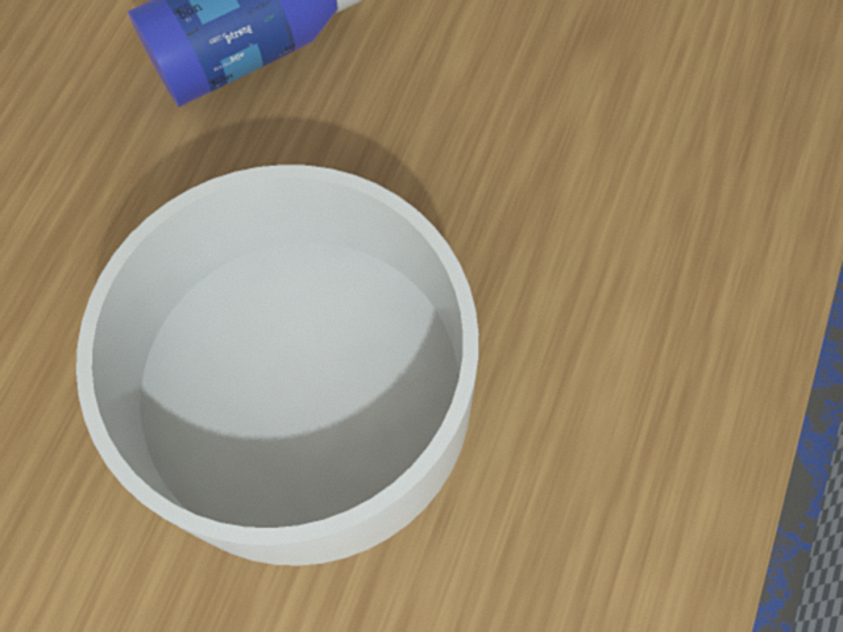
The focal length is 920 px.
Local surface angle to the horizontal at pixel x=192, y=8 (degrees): 8
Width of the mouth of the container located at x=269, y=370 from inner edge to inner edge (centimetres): 12
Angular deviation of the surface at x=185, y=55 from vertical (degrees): 40
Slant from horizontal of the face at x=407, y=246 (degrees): 90
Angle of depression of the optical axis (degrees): 69
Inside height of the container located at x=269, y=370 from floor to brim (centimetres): 5
